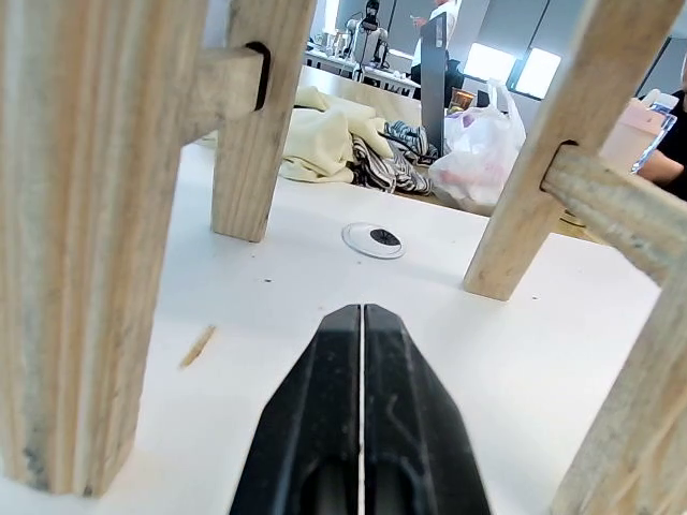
nearest to cam (the spot at (158, 237)|the spot at (381, 161)): spot at (158, 237)
greater camera distance (the spot at (79, 466), the spot at (396, 366)): spot at (79, 466)
nearest to cam (the spot at (385, 275)|the spot at (16, 273)): spot at (16, 273)
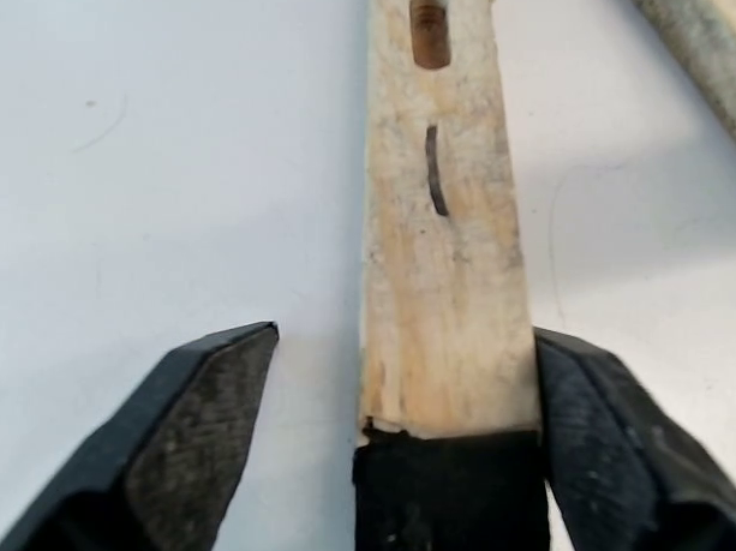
nearest to cam (the spot at (648, 45)|the flat-lying leg at (440, 259)): flat-lying leg at (440, 259)
greater camera distance (the spot at (186, 513), the spot at (561, 190)): spot at (561, 190)
nearest to cam (the spot at (578, 444)|the spot at (468, 171)): spot at (578, 444)
